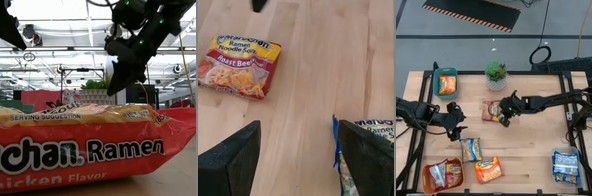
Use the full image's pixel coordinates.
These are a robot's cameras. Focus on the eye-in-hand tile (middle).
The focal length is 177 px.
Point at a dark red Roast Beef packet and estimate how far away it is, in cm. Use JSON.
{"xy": [238, 66], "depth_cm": 28.2}
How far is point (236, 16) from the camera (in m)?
0.36
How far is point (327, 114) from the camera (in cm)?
28.3
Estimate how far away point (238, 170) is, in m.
0.07
